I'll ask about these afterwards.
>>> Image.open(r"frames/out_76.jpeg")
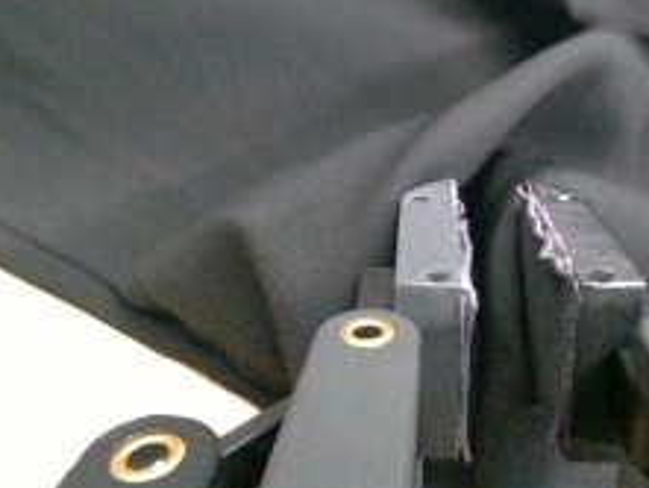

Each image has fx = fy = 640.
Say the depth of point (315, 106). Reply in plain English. Approximately 7.0 in.
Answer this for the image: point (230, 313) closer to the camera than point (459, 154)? Yes
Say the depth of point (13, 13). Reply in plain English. 6.1 in, roughly.
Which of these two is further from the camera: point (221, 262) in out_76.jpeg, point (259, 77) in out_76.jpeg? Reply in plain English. Point (259, 77) in out_76.jpeg is deeper.
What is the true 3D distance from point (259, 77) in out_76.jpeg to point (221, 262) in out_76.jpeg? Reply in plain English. About 2.6 in, straight-line.
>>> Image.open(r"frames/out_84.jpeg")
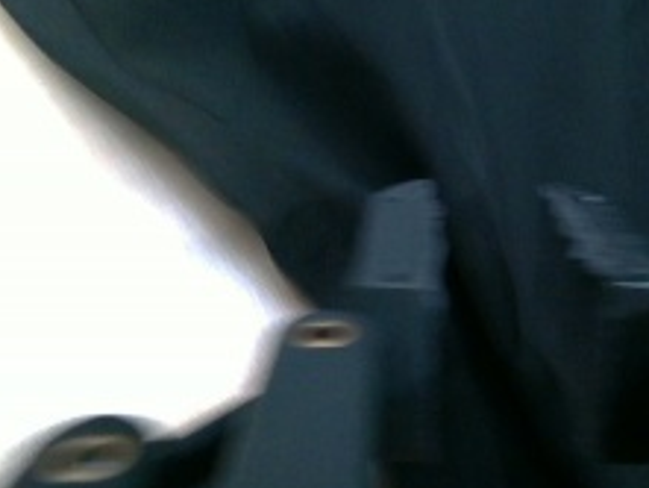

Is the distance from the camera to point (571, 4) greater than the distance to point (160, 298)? Yes
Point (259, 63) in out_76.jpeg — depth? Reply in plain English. Roughly 6.9 in from the viewpoint.
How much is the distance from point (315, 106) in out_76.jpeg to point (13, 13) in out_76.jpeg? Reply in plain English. roughly 2.9 in
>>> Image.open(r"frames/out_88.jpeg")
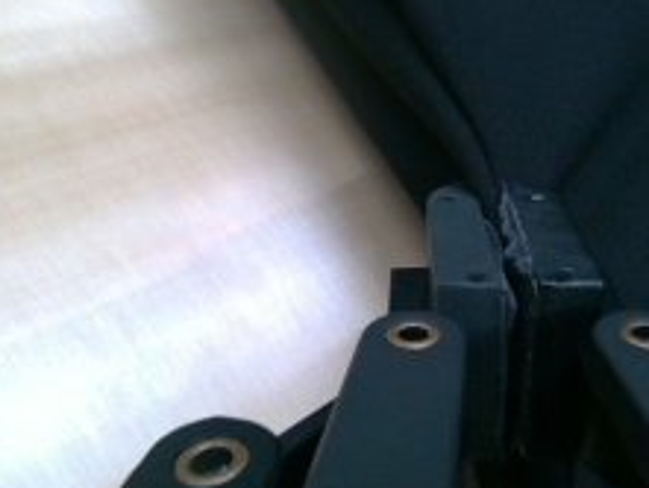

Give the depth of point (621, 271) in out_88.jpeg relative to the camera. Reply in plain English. About 4.8 in from the camera.
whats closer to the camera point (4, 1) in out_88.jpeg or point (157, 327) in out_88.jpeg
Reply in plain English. The closer one is point (157, 327) in out_88.jpeg.
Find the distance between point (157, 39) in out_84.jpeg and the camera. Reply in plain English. The camera is 5.3 in from point (157, 39) in out_84.jpeg.
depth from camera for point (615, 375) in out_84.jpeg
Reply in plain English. Somewhere near 2.9 in.
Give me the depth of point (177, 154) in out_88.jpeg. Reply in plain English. 5.1 in from the camera.
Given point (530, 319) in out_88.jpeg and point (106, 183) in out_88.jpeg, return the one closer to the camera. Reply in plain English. Closer: point (530, 319) in out_88.jpeg
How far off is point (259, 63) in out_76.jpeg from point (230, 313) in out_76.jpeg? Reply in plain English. My estimate is 3.1 in.
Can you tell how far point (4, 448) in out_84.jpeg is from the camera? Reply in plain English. Looks like 4.6 in.
